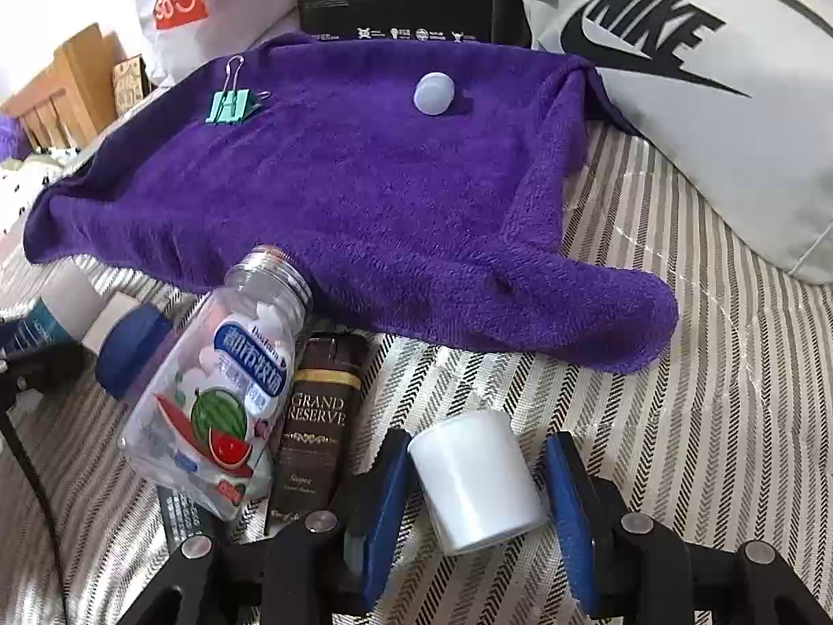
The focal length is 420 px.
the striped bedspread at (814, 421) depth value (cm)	12.8
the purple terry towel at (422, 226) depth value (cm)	17.4
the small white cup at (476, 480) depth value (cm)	9.5
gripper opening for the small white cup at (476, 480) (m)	0.026
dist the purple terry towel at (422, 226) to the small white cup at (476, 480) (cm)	11.5
